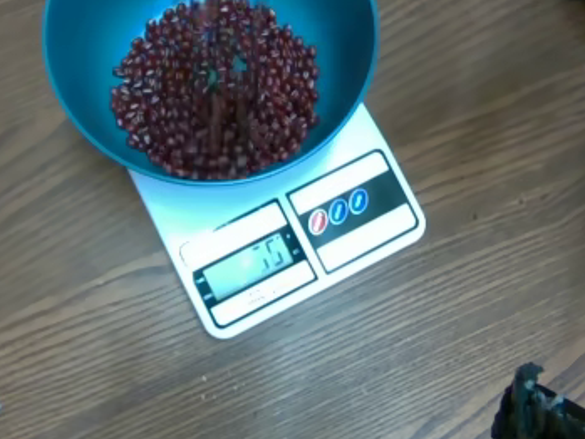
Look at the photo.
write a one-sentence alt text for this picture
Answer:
a top-down view of small dark red beans or beads in a container on a white digital scale, set on a brown wood-grain surface.
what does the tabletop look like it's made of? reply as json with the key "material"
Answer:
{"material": "wood or wood-look laminate"}
I'd like to know which is nearer the camera: the point at x=488, y=312 or the bowl located at x=82, y=12.
Answer:
the bowl located at x=82, y=12
How far off is the point at x=277, y=237 from whoever took this picture?
Answer:
roughly 33.5 centimetres
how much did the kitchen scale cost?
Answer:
i can't tell the scale's price from a photo.
